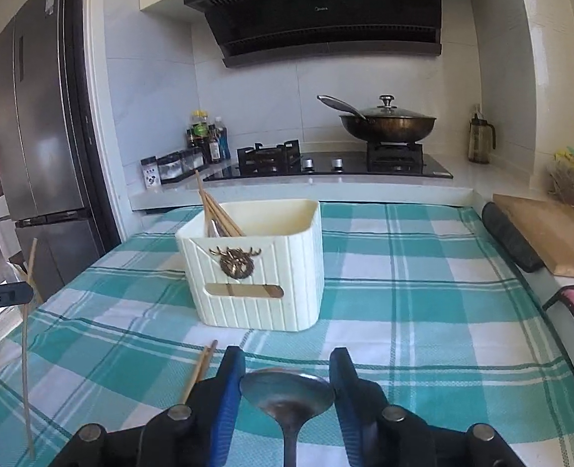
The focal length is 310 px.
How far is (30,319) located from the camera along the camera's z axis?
0.41m

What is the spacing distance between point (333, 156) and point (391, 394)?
3.173 ft

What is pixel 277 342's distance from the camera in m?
0.33

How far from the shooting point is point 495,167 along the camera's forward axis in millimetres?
922

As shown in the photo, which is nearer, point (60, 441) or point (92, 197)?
point (60, 441)

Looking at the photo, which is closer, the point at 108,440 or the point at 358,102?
the point at 108,440

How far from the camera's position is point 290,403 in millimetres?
101

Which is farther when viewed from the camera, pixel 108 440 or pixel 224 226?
pixel 224 226

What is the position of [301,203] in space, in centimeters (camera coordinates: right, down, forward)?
(2.0, -4.1, 41.1)

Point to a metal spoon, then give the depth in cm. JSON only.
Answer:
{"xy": [287, 397], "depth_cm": 10.2}

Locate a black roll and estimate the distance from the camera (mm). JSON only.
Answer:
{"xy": [510, 239], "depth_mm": 409}

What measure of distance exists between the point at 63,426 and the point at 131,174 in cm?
87.5

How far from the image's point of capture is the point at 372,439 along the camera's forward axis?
62 mm

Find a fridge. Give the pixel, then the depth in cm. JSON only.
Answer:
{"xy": [37, 168], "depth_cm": 94.2}

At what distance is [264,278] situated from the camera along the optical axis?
1.063 feet

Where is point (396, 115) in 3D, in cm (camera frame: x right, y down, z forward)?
(31.7, -35.6, 81.5)

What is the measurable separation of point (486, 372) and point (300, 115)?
1.21m

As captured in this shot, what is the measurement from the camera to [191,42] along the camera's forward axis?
120.3cm

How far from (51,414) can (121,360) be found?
0.12 metres

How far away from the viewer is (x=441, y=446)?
0.186 feet

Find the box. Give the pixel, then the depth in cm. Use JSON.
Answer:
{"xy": [258, 268], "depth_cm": 32.0}

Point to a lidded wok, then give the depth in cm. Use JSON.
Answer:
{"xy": [383, 123], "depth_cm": 81.9}

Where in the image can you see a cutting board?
(563, 238)
